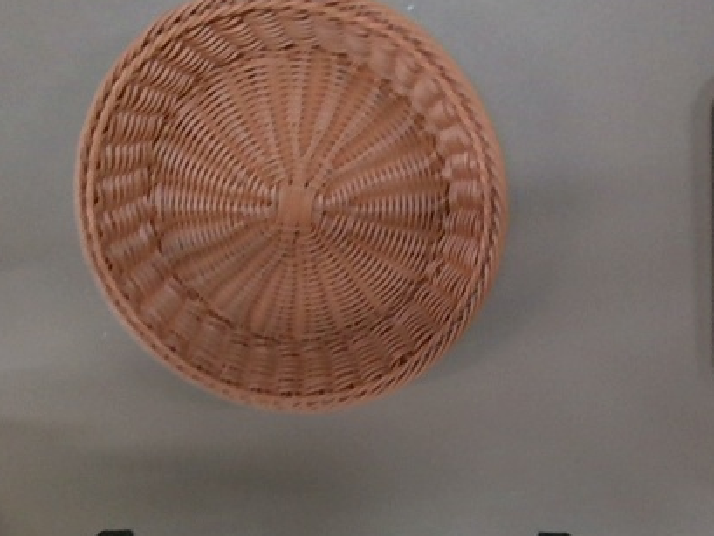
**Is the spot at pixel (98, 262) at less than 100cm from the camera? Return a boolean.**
True

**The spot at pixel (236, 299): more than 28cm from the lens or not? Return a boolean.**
True

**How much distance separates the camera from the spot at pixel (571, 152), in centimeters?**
Roughly 50.6cm.

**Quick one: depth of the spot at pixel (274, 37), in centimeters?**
Depth: 46.8cm.

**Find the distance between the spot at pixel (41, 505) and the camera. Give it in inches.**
Somewhere near 23.6in.

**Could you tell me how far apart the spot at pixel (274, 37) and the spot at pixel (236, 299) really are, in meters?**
0.192m or so.

